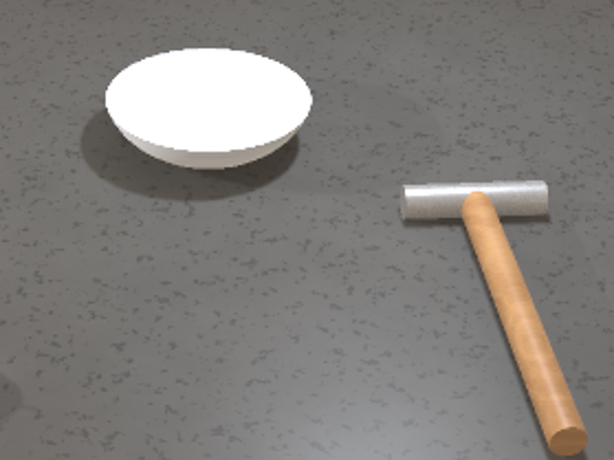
Of the spot at (505, 291) and the bowl at (207, 106), the more remote from the camera is the bowl at (207, 106).
The spot at (232, 58) is at a depth of 1.38 m.
Comparing the spot at (227, 104) and the hammer at (509, 289), the more distant object is the spot at (227, 104).
The spot at (533, 190) is at a depth of 1.25 m.
Measured in 3D, the distance from the bowl at (207, 106) to the hammer at (509, 289) is 0.36 m.
